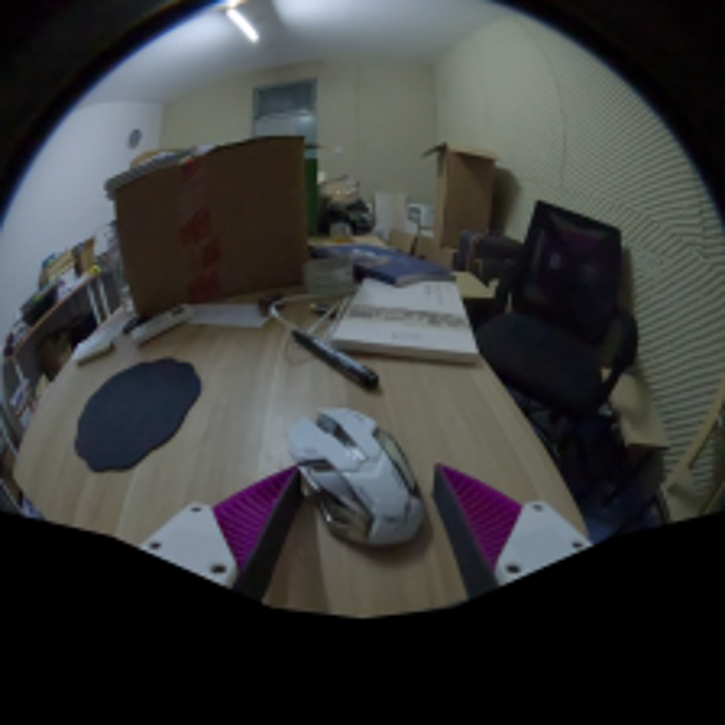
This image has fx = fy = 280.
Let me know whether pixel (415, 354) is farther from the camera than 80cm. No.
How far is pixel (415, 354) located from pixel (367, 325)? 7.7cm.
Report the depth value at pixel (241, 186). 40.3cm.
